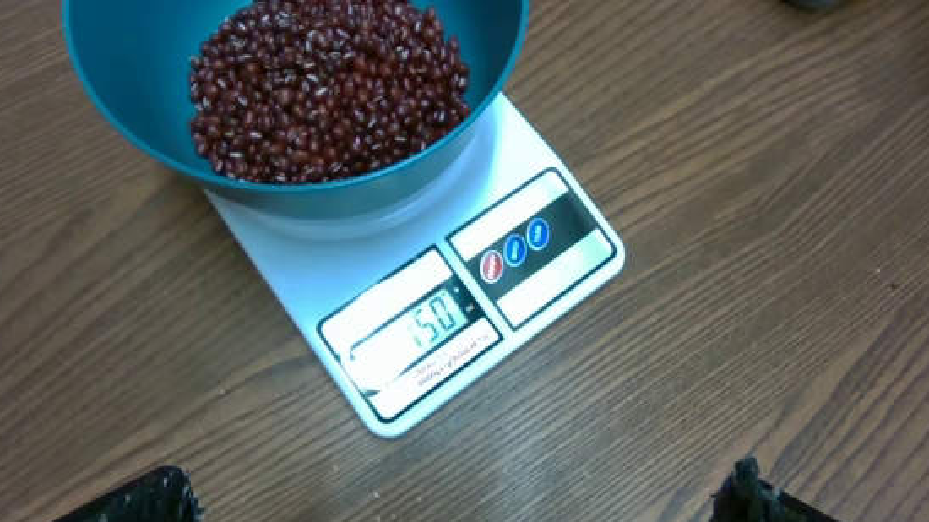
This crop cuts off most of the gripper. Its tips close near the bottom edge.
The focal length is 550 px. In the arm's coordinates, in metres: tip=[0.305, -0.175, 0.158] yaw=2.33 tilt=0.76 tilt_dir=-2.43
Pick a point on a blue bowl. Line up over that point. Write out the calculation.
Blue bowl: at (135, 39)
Where the gripper would land: (443, 484)
Error right in the picture: about -0.130 m
Error up in the picture: about 0.170 m
Picture right, in the arm's axes = (cos(yaw), sin(yaw)) = (cos(2.33), sin(2.33)) = (-0.688, 0.725)
Picture up, in the arm's axes = (-sin(yaw), cos(yaw)) = (-0.725, -0.688)
Move = error right * picture right + error up * picture up = -0.130 * (-0.688, 0.725) + 0.170 * (-0.725, -0.688) = (-0.034, -0.211) m
New position = tip + move = (0.305, -0.175) + (-0.034, -0.211) = (0.271, -0.386) m
Length of the move = sqrt((-0.034)^2 + (-0.211)^2) = 0.214 m
Lined up before moving (within 0.02 m)? 0.214 >= 0.02, so no
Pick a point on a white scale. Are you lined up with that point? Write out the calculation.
White scale: at (418, 286)
Where the gripper would land: (443, 484)
Error right in the picture: about -0.014 m
Error up in the picture: about 0.088 m
Picture right, in the arm's axes = (cos(yaw), sin(yaw)) = (cos(2.33), sin(2.33)) = (-0.688, 0.725)
Picture up, in the arm's axes = (-sin(yaw), cos(yaw)) = (-0.725, -0.688)
Move = error right * picture right + error up * picture up = -0.014 * (-0.688, 0.725) + 0.088 * (-0.725, -0.688) = (-0.054, -0.071) m
New position = tip + move = (0.305, -0.175) + (-0.054, -0.071) = (0.251, -0.246) m
Length of the move = sqrt((-0.054)^2 + (-0.071)^2) = 0.089 m
Lined up (within 0.02 m)? 0.089 >= 0.02, so no
